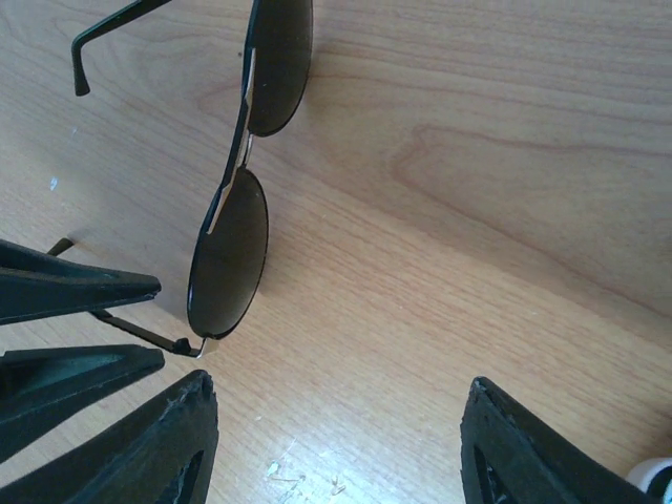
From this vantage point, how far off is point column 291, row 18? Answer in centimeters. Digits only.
13.8
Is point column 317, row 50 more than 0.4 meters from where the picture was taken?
No.
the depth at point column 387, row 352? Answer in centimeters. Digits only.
15.5
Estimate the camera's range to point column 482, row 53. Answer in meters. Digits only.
0.145
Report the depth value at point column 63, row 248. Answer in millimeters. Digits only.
236
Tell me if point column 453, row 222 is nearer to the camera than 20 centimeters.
Yes.
